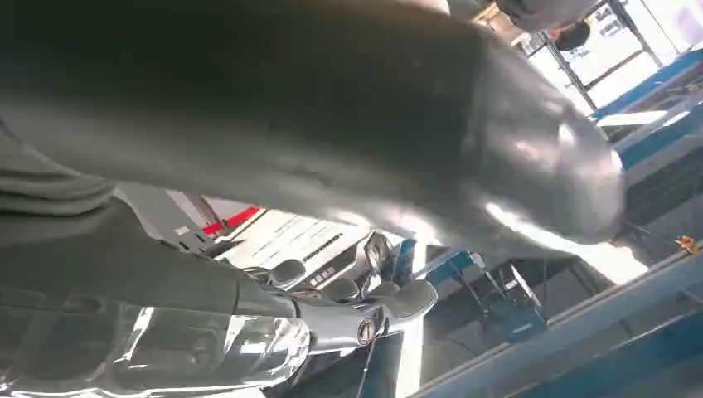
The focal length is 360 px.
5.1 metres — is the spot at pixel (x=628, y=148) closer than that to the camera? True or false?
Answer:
true
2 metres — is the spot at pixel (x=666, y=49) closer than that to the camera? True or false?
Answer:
false
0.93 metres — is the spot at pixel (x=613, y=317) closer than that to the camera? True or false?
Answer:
false
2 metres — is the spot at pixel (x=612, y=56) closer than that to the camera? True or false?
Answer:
false
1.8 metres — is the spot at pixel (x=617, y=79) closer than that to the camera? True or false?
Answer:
false
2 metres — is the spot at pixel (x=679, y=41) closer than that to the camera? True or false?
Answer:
false
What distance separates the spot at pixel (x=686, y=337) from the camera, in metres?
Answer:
1.66
